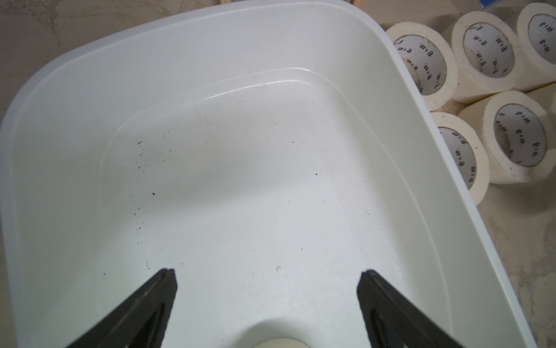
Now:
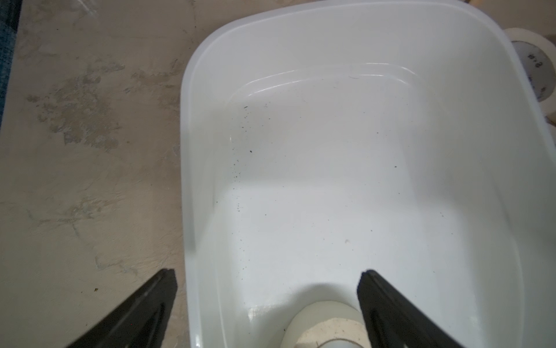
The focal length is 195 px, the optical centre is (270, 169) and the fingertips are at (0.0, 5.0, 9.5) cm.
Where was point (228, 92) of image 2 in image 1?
[106, 131]
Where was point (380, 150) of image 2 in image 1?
[298, 160]
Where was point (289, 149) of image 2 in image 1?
[199, 181]
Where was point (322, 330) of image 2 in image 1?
out of view
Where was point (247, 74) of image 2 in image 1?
[126, 107]
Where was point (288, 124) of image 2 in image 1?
[195, 152]
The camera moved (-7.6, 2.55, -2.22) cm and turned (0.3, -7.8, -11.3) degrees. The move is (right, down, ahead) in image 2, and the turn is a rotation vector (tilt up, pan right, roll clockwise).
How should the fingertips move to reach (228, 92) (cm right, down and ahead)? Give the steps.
In image 1: (106, 131)
Lens distortion: small
Corrected for the turn = (106, 131) rotated by (-0.3, 7.8, 11.3) degrees = (156, 110)
Shift in x = 156 − 228 = -72 px
Pixels from centre = 156 − 270 = -114 px
Depth = (focal length × move right − pixels from centre × move ahead) ÷ shift = (195 × (-7.6) − (-114) × (-2.22)) ÷ (-72) = (-1482 − 253.08) ÷ (-72) = -1735.08 ÷ (-72) = 24.1 cm
Right of the camera ≈ -5.1 cm
Down from the camera ≈ -8.9 cm
From the fingertips = (right, down, depth) − fingertips = (-5.1, -8.9, 24.1) − (0.0, 5.0, 9.5) = (-5.1, -13.9, 14.6) cm
If I closed now, would that point be between the fingertips? no
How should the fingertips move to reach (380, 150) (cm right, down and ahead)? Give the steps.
In image 1: (298, 160)
Lens distortion: small
Corrected for the turn = (298, 160) rotated by (-0.3, 7.8, 11.3) degrees = (327, 169)
Shift in x = 327 − 380 = -53 px
Pixels from centre = 327 − 270 = 57 px
Depth = (focal length × move right − pixels from centre × move ahead) ÷ shift = (195 × (-7.6) − 57 × (-2.22)) ÷ (-53) = (-1482 − (-126.54)) ÷ (-53) = -1355.46 ÷ (-53) = 25.6 cm
Right of the camera ≈ 14.6 cm
Down from the camera ≈ -2.3 cm
From the fingertips = (right, down, depth) − fingertips = (14.6, -2.3, 25.6) − (0.0, 5.0, 9.5) = (14.6, -7.3, 16.1) cm
If I closed now, would that point be between the fingertips? no
